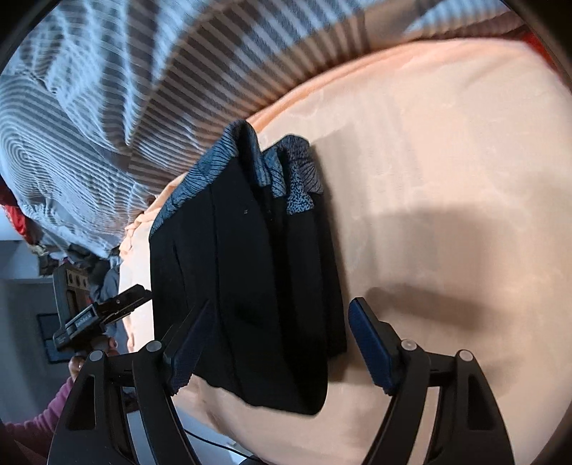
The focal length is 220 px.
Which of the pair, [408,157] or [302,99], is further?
[302,99]

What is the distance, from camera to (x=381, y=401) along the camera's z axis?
122mm

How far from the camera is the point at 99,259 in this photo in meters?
0.73

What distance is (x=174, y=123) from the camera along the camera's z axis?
0.21 metres

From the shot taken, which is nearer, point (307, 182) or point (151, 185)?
point (307, 182)

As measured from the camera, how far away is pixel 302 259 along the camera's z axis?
0.14 meters

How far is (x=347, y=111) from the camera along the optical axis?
166 mm

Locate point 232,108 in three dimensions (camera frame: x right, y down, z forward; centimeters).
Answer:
(-5.5, -14.5, 20.7)

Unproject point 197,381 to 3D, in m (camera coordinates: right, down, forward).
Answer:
(-0.145, 0.241, 0.300)

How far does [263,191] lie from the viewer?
0.14 meters

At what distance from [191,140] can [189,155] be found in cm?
3.7

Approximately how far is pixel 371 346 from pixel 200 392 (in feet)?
1.15

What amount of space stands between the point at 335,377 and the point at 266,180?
0.16 metres

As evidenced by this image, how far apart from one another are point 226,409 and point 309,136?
1.198 ft

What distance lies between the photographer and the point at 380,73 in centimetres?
14.1

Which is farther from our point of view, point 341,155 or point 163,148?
point 163,148

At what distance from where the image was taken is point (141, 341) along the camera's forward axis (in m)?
0.44
